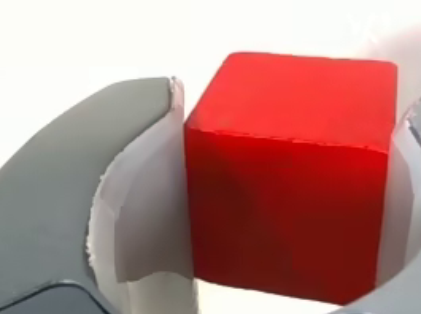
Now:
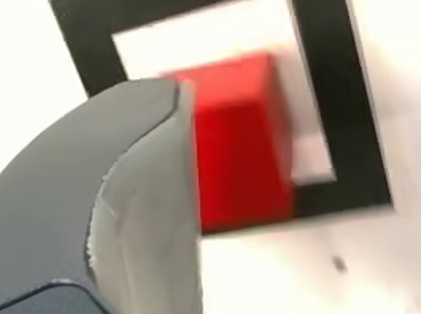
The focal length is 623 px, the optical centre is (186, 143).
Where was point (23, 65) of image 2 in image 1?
out of view
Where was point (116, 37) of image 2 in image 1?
out of view
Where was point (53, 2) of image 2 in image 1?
out of view
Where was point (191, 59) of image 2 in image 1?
out of view
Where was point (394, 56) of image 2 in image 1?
out of view
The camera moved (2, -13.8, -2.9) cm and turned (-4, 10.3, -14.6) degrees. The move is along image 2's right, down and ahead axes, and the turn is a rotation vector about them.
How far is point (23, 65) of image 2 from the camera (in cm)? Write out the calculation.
Same point in image 1: out of view, so can't triangulate
Depth: about 22.9 cm
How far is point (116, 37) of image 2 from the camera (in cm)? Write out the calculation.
Same point in image 1: out of view, so can't triangulate
Depth: about 21.7 cm
